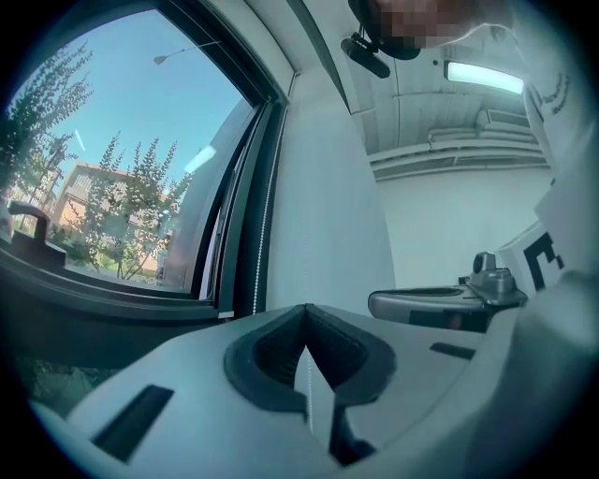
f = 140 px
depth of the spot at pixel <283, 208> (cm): 31.1
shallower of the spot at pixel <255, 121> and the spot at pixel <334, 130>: spot at pixel <334, 130>
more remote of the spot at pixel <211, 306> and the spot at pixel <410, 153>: spot at pixel <410, 153>
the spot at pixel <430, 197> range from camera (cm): 137.4
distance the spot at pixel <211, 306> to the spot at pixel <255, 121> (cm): 56.6
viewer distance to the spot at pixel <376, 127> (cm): 132.2
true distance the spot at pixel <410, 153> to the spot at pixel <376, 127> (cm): 50.7
